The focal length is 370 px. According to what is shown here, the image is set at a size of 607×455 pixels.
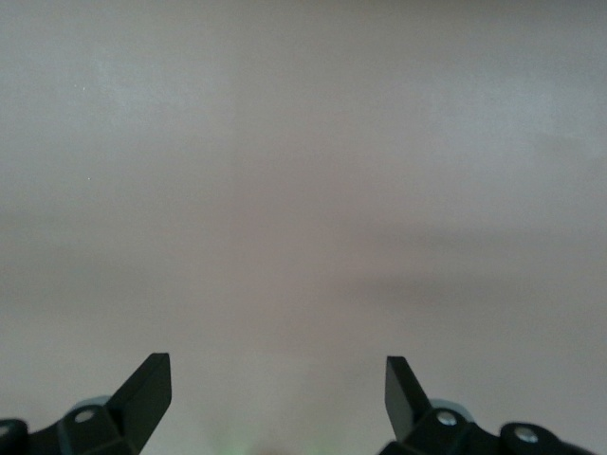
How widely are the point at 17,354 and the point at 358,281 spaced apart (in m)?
0.587

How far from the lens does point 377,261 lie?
0.598 meters

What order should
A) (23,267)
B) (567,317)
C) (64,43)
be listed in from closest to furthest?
(64,43) < (23,267) < (567,317)

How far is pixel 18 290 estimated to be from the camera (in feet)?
1.934

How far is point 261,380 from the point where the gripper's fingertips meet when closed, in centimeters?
52.2

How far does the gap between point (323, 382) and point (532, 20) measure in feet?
2.147

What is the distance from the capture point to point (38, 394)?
2.074 ft

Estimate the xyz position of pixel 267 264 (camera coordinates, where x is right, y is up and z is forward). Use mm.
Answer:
(-61, -58, 593)

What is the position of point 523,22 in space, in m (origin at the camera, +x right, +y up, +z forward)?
(0.314, 0.299, 0.526)

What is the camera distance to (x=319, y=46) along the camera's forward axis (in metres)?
0.529

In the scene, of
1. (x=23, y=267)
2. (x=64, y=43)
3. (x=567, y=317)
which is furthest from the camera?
(x=567, y=317)

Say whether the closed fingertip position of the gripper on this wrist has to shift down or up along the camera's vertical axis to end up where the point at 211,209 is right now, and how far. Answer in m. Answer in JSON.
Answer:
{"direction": "up", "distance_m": 0.089}

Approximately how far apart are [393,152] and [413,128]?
0.153 feet

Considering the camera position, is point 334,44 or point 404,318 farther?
point 404,318

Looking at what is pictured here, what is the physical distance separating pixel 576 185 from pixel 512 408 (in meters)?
0.411

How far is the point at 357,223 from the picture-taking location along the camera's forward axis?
0.583m

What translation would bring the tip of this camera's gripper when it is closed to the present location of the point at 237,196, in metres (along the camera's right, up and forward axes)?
(-0.095, 0.110, 0.405)

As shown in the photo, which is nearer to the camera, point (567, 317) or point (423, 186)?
point (423, 186)

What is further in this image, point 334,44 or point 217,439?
point 217,439

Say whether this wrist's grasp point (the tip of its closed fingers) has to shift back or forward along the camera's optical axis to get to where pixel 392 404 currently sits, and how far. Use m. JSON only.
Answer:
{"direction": "back", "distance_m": 0.026}

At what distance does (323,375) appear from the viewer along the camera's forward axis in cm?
64.0

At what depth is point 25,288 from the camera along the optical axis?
0.589 metres

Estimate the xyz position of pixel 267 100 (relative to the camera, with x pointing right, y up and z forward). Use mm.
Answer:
(-56, 190, 543)

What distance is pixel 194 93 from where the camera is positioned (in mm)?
538

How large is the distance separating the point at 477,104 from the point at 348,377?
0.494 metres

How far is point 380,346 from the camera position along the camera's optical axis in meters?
0.631

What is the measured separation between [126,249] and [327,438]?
487 mm
